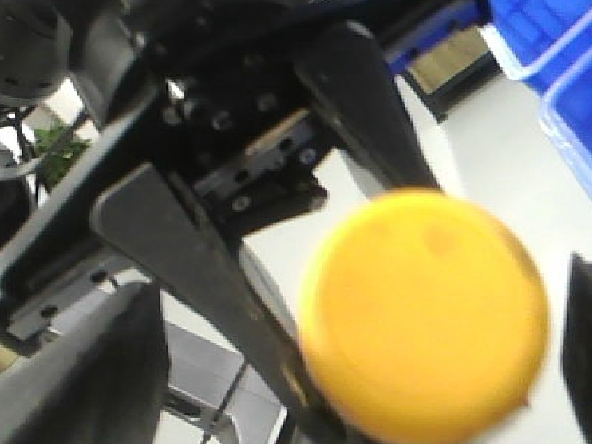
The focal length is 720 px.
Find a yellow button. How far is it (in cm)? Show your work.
Location: (423, 313)
Edge pixels: (347, 219), (499, 422)
Size in the image = sqrt((499 - 347)**2 + (422 - 219)**2) = 254 px
True size ~ 3.6 cm
Distance = focal length * true size / size in the image = 720 * 3.6 / 254 = 10.2 cm
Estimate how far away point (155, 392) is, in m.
0.110
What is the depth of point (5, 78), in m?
0.326
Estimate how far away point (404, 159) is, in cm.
16.0
